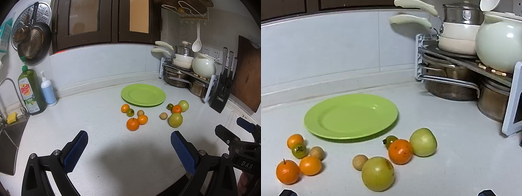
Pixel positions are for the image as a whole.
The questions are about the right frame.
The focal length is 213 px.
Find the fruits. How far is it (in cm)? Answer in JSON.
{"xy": [378, 173], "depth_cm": 29.1}
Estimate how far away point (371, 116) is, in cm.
49.9
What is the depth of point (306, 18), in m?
0.518
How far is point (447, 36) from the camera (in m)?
0.534
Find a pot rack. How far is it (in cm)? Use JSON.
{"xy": [520, 100], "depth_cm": 39.6}
